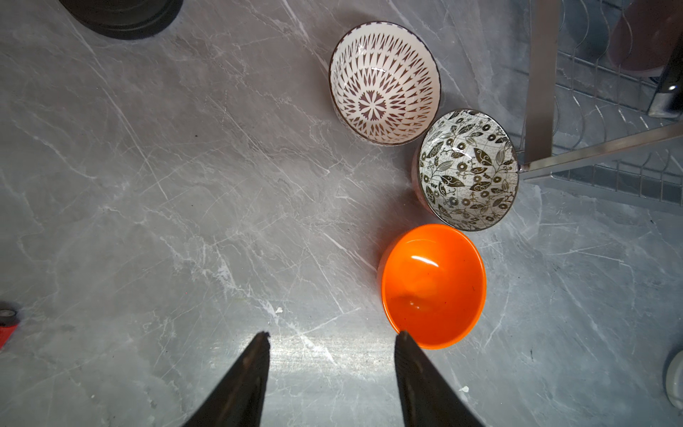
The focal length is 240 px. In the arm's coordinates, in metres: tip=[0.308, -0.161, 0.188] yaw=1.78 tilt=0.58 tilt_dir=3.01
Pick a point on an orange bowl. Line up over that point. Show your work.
Orange bowl: pixel (432, 285)
Where the gripper would land: (300, 271)
Error right in the image: about 0.145 m
Error up in the image: about -0.015 m
Image right, in the arm's axes = (cos(yaw), sin(yaw)) = (cos(1.78), sin(1.78)) = (-0.208, 0.978)
Image up, in the arm's axes = (-sin(yaw), cos(yaw)) = (-0.978, -0.208)
Move = error right * image right + error up * image up = 0.145 * (-0.208, 0.978) + (-0.015) * (-0.978, -0.208) = (-0.015, 0.145) m
Goal = tip + move = (0.308, -0.161) + (-0.015, 0.145) = (0.293, -0.016) m
Length of the move = sqrt((-0.015)^2 + 0.145^2) = 0.146 m
Already lined up (within 0.02 m)? 0.146 >= 0.02, so no
